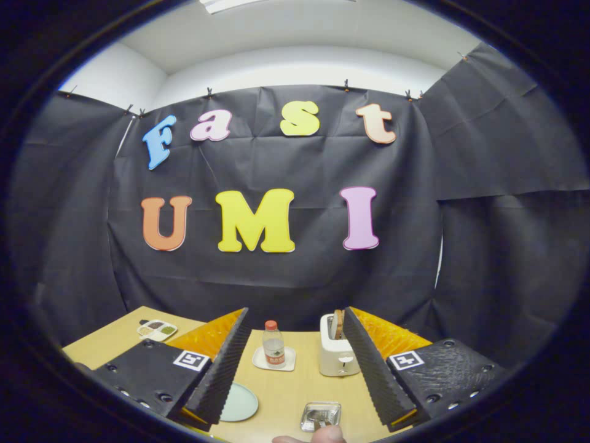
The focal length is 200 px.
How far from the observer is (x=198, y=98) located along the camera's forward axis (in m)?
0.883

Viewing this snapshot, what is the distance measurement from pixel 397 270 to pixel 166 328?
105.2 centimetres

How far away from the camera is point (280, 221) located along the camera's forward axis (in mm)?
828

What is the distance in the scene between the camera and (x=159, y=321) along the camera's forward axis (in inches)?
24.04

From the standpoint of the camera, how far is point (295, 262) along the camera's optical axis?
81.6cm

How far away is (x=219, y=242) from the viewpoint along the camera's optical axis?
83.0cm

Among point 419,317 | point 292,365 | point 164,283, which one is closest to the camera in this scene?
point 292,365

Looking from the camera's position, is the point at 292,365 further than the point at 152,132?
No

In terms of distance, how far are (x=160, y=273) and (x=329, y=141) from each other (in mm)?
1133

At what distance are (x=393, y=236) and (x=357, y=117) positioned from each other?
27.29 inches

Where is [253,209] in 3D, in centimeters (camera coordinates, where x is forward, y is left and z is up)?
(83.5, 17.8, 5.9)

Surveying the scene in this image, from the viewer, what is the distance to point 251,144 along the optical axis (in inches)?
33.46

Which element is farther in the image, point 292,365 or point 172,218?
point 172,218

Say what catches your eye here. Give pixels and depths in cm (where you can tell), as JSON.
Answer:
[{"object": "pale green plate", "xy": [239, 402]}, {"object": "toaster", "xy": [336, 354], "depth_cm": 36.4}, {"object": "wire cutlery holder", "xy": [321, 415]}, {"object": "table", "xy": [294, 384]}, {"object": "bottle", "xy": [272, 343], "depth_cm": 41.8}]

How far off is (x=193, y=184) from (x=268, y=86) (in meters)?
0.765

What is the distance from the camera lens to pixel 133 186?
84.4cm

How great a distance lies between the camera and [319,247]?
81.2cm

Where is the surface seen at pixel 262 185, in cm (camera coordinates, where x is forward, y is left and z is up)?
(83.7, 14.0, 17.8)
